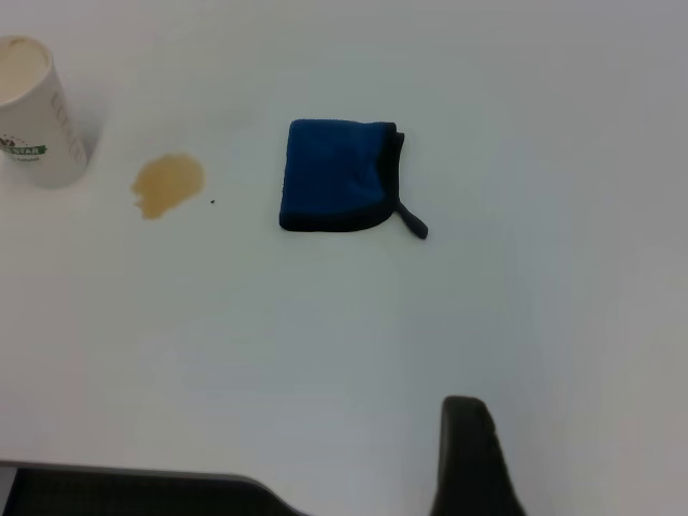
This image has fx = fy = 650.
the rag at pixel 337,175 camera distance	59.6 cm.
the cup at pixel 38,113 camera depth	53.3 cm.
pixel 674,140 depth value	60.9 cm.
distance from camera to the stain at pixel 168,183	60.9 cm.
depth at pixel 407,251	55.9 cm.
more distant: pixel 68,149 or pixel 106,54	Pixel 106,54.
